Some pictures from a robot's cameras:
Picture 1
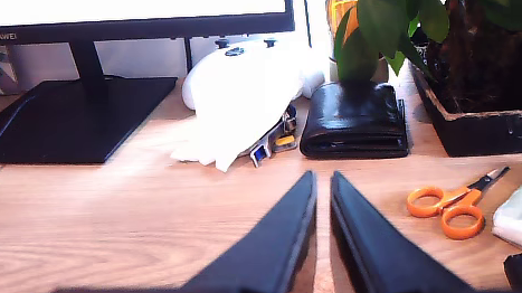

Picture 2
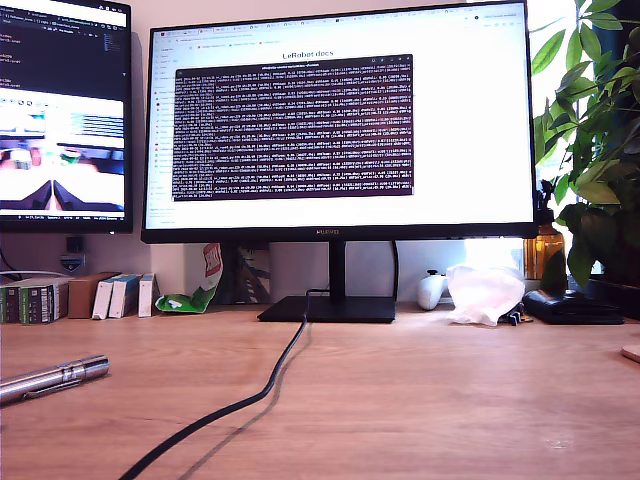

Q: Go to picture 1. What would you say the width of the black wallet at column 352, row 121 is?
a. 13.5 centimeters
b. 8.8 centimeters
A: b
